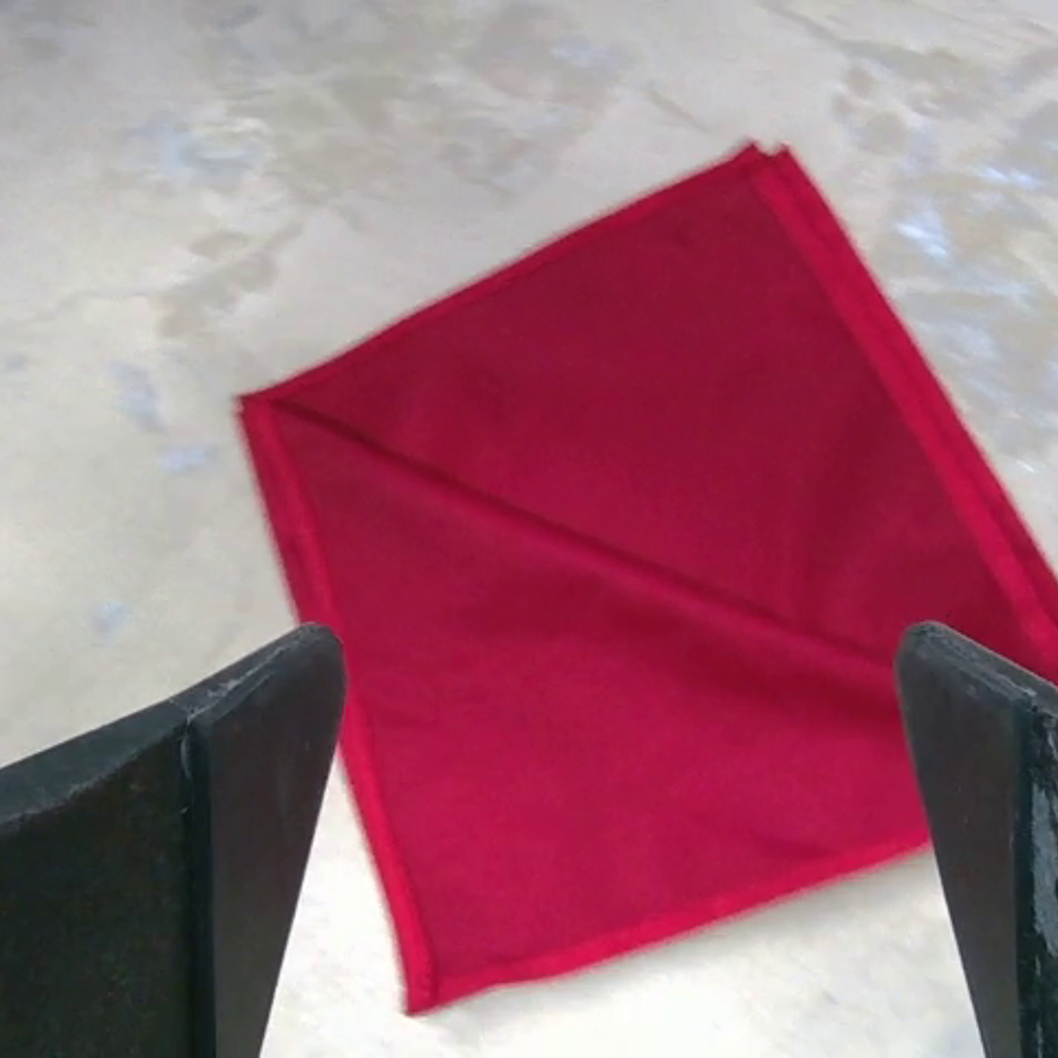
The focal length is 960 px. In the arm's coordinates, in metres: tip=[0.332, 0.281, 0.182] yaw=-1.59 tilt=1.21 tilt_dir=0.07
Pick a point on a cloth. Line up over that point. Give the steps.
Cloth: pixel (633, 494)
Going straight down, the gripper lands at: (748, 744)
Offset right in the picture ≈ -0.037 m
Offset up in the picture ≈ 0.086 m
Picture right, in the arm's axes = (cos(yaw), sin(yaw)) = (cos(-1.59), sin(-1.59)) = (-0.019, -1.000)
Picture up, in the arm's axes = (-sin(yaw), cos(yaw)) = (1.000, -0.019)
Move = offset right × picture right + offset up × picture up = -0.037 × (-0.019, -1.000) + 0.086 × (1.000, -0.019) = (0.087, 0.035) m
Target = tip + move = (0.332, 0.281) + (0.087, 0.035) = (0.419, 0.316) m
Length of the move = √(0.087² + 0.035²) = 0.094 m
Lined up before the move (within 0.02 m)? 0.094 ≥ 0.02, so no
